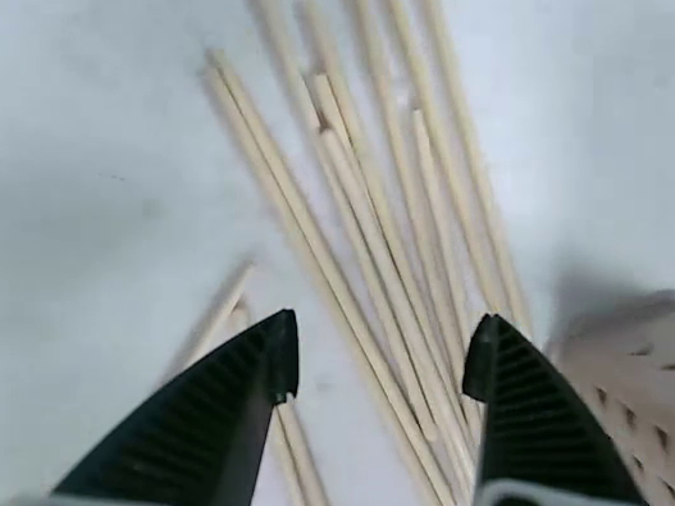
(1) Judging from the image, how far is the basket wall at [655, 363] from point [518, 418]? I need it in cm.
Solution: 12.8 centimetres
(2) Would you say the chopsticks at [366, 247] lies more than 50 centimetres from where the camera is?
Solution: No
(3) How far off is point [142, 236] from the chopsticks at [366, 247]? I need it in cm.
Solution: 8.0 centimetres
